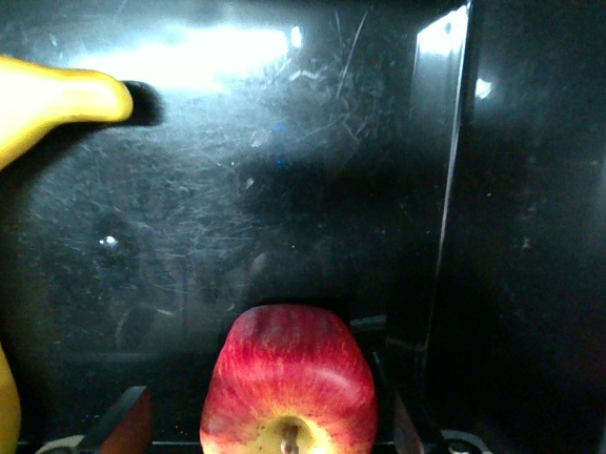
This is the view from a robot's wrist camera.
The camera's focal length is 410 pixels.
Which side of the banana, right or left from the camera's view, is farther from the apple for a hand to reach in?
left
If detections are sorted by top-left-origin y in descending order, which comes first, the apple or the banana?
the apple
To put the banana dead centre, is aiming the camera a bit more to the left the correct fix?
yes
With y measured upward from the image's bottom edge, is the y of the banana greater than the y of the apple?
yes
